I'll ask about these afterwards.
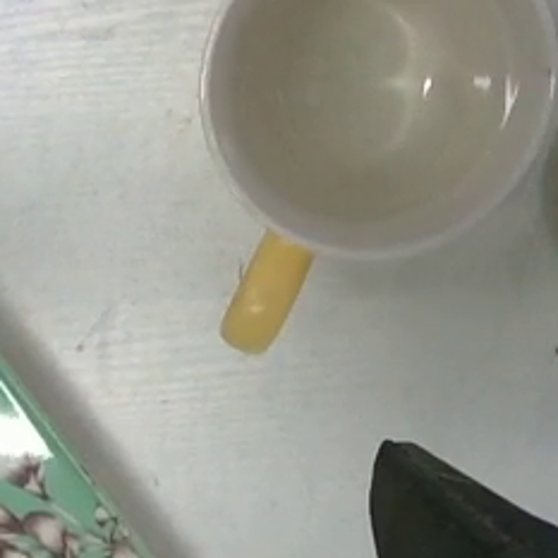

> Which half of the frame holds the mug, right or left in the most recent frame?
right
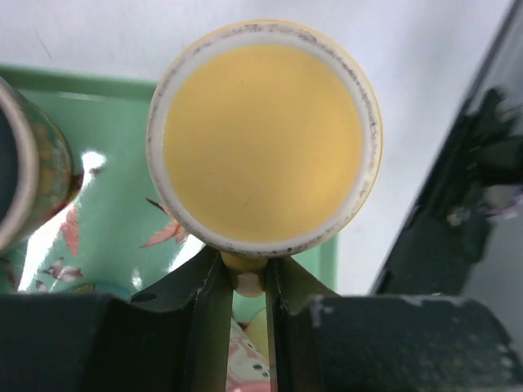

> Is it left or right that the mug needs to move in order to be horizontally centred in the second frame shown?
right
